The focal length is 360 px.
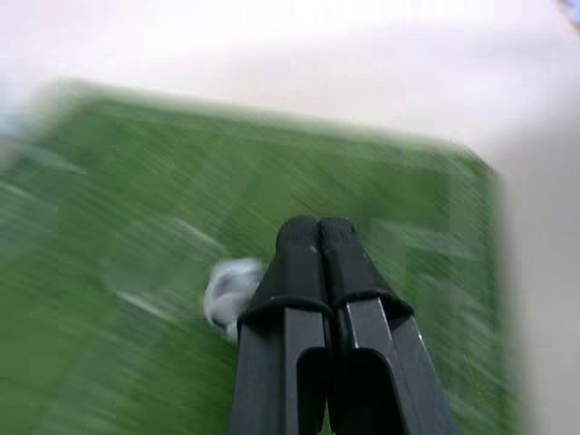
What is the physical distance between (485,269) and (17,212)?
204mm

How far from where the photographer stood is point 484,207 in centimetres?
15.1

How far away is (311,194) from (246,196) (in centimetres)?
3.0

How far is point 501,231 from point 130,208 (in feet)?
0.53

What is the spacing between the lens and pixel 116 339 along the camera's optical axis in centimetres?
13.0

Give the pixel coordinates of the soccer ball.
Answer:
[231,294]

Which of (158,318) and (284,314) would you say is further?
(158,318)

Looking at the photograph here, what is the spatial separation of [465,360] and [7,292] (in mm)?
172

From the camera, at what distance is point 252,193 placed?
0.537ft

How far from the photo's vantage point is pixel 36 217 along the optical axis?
0.16 meters

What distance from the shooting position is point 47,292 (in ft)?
0.46

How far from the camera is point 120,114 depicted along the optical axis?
8.14 inches

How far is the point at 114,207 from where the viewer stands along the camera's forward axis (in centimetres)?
16.4

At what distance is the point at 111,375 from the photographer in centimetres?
12.5

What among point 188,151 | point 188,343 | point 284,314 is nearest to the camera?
point 284,314

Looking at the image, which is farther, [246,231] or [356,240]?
[246,231]

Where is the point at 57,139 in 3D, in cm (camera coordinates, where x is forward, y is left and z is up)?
(19.5, 12.8, 4.4)

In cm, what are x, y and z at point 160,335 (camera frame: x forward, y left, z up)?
(12.8, 4.6, -4.2)
